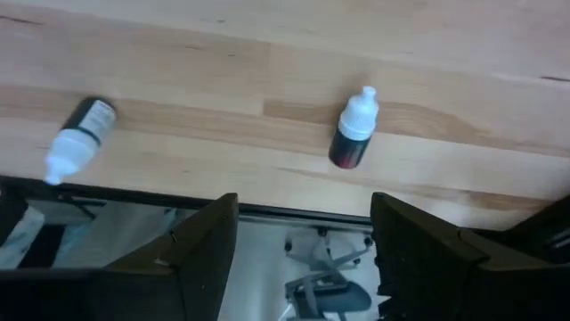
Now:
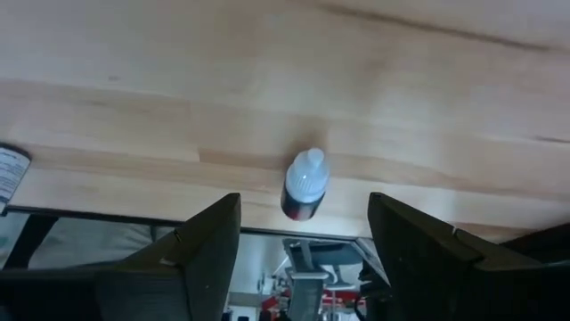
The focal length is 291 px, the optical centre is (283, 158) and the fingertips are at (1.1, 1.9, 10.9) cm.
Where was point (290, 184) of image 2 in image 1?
[346, 124]
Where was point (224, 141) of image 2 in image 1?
[289, 88]
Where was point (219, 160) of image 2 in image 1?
[279, 114]
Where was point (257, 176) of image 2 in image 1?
[309, 132]
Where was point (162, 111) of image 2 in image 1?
[247, 54]
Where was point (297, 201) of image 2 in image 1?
[350, 140]
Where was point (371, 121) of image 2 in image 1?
[409, 61]
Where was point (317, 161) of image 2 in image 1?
[370, 98]
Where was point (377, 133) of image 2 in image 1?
[413, 75]
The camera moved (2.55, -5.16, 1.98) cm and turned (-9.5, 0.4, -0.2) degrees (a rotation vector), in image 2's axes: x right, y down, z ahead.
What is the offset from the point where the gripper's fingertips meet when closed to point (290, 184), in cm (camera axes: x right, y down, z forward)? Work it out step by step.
Match in image 1: (346, 124)
Lens distortion: small
With the camera's turn undone = (346, 124) rotated by (9.5, -0.4, 0.2) degrees = (346, 74)
Disparity in y = 74 - 184 = -110 px
Pixels from centre = 74 - 158 = -84 px
Depth = (focal length * move down - pixels from centre * move ahead) / disparity = (291 * (-5.16) - (-84) * 1.98) / (-110) = (-1501.56 - (-166.32)) / (-110) = -1335.24 / (-110) = 12.1 cm
Right of the camera = (x - centre x) * depth / focal length = (290 - 283) * 12.1 / 291 = 0.3 cm
Down from the camera = (y - centre y) * depth / focal length = (184 - 158) * 12.1 / 291 = 1.1 cm
From the fingertips = (right, down, depth) - fingertips = (0.3, 1.1, 12.1) - (1.1, 1.9, 10.9) = (-0.8, -0.8, 1.2) cm
Between the fingers? maybe
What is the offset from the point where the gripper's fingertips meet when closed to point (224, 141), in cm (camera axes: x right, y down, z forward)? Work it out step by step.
Match in image 1: (289, 88)
Lens distortion: small
With the camera's turn undone = (289, 88) rotated by (9.5, -0.4, 0.2) degrees = (288, 34)
Disparity in y = 34 - 141 = -107 px
Pixels from centre = 34 - 158 = -124 px
Depth = (focal length * move down - pixels from centre * move ahead) / disparity = (291 * (-5.16) - (-124) * 1.98) / (-107) = (-1501.56 - (-245.52)) / (-107) = -1256.04 / (-107) = 11.7 cm
Right of the camera = (x - centre x) * depth / focal length = (224 - 283) * 11.7 / 291 = -2.4 cm
Down from the camera = (y - centre y) * depth / focal length = (141 - 158) * 11.7 / 291 = -0.7 cm
From the fingertips = (right, down, depth) - fingertips = (-2.4, -0.7, 11.7) - (1.1, 1.9, 10.9) = (-3.5, -2.6, 0.8) cm
Between the fingers? no
